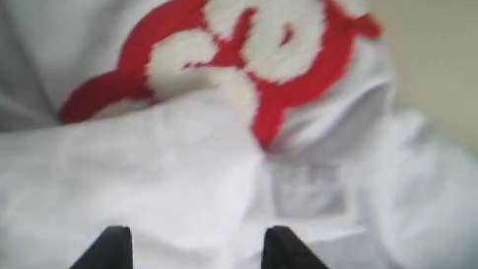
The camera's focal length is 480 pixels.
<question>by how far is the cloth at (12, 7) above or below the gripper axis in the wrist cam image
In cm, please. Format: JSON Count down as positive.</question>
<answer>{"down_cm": -5.0}</answer>
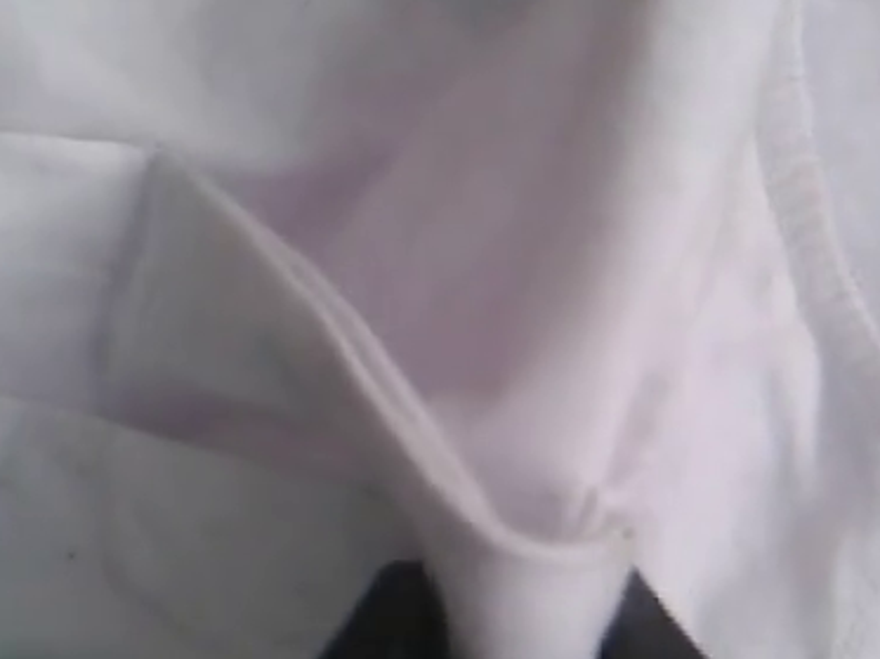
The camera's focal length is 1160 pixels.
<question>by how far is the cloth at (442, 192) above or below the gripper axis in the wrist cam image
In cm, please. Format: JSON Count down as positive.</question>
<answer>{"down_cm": -2.7}</answer>
